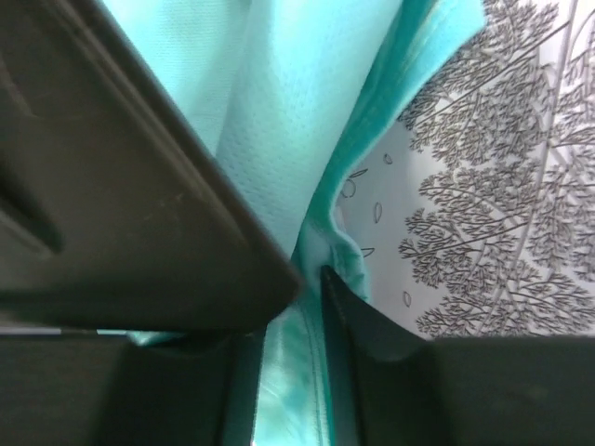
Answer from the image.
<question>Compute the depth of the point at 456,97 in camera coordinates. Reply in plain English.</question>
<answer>Close to 11.0 centimeters.</answer>
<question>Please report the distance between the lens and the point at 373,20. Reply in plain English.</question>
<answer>Close to 10.2 centimeters.</answer>
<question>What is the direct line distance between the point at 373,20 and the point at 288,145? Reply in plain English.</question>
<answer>Straight line: 4.2 centimeters.</answer>
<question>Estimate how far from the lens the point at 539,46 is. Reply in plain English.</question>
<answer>It's 9.5 centimeters away.</answer>
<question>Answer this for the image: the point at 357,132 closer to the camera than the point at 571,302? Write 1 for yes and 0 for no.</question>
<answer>0</answer>
